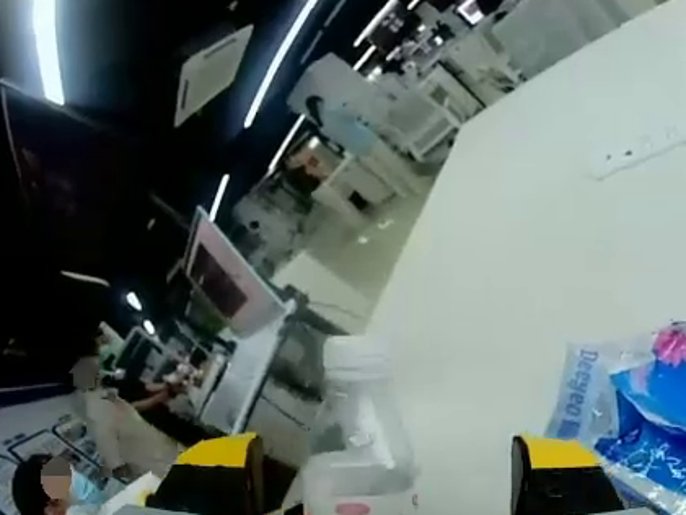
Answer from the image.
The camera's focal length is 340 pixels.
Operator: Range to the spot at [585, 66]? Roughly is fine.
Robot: Approximately 0.55 m
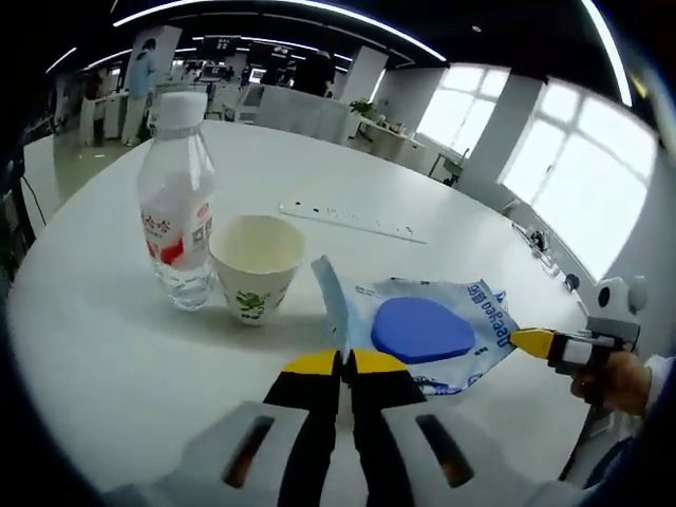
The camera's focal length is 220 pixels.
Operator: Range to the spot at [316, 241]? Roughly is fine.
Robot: Approximately 0.31 m
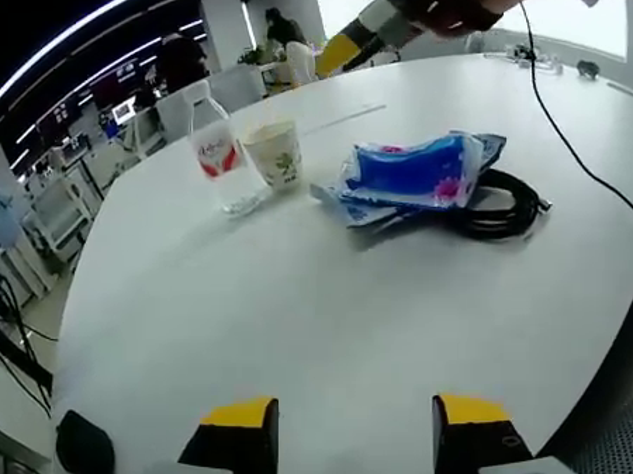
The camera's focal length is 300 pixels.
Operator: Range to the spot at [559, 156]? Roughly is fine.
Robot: Approximately 0.31 m
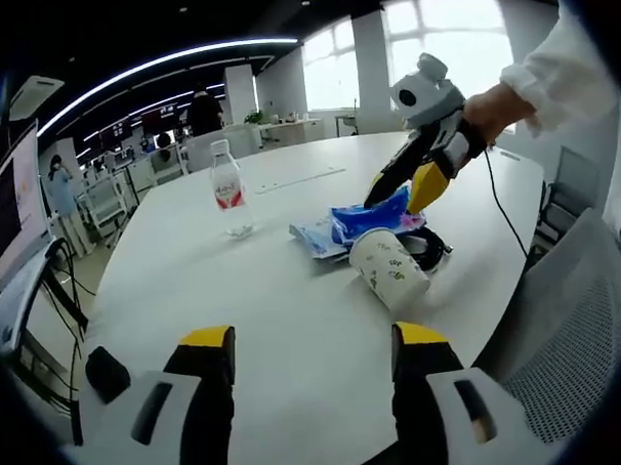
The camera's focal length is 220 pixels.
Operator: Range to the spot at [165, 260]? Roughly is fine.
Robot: Approximately 0.34 m
